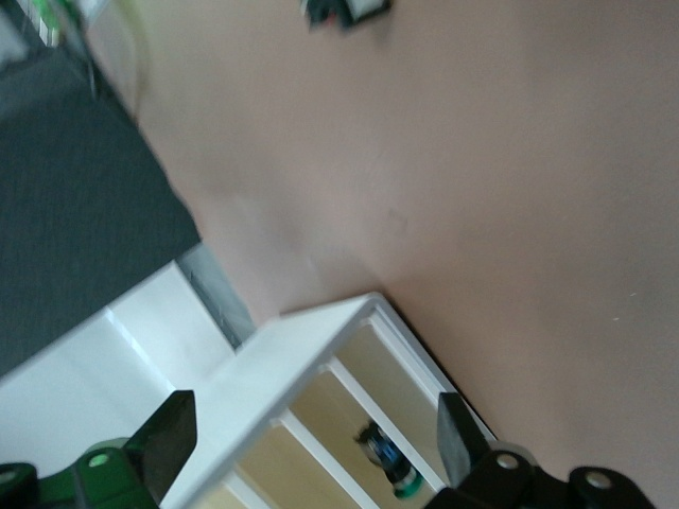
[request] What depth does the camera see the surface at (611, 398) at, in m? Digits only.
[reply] 0.311
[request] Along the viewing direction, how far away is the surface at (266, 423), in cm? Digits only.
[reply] 35.3
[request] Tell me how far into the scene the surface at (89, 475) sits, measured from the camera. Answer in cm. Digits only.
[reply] 9.7
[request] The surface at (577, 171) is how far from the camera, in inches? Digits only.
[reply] 8.9
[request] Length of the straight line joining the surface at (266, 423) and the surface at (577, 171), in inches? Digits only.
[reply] 11.9
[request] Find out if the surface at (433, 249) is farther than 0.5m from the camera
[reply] No.
